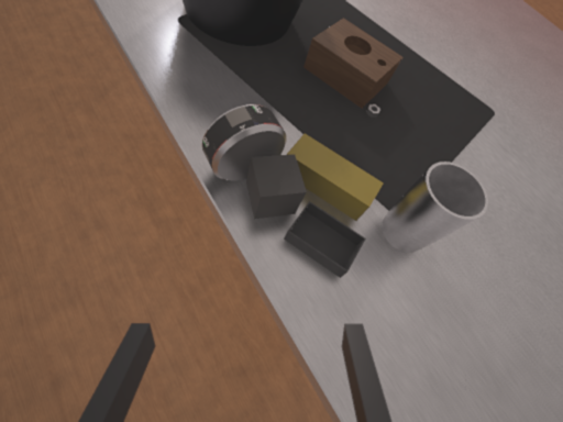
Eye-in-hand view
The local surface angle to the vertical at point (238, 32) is 14°.
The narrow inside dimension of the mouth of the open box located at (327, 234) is 4.2cm.
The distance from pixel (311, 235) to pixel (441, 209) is 13.0cm.
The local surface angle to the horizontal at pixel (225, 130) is 36°.
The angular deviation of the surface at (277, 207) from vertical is 0°.
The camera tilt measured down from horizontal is 60°.
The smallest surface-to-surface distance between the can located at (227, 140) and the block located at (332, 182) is 0.5cm.
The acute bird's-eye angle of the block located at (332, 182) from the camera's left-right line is 33°.
